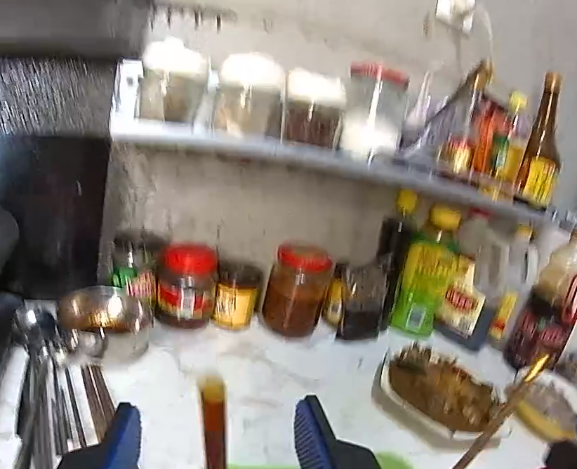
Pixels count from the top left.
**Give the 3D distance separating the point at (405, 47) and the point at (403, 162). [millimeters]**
231mm

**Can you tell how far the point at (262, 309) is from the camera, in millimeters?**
680mm

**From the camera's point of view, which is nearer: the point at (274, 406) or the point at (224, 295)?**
The point at (274, 406)

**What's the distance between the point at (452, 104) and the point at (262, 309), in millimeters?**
443mm

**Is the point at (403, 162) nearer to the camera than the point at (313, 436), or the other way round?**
The point at (313, 436)

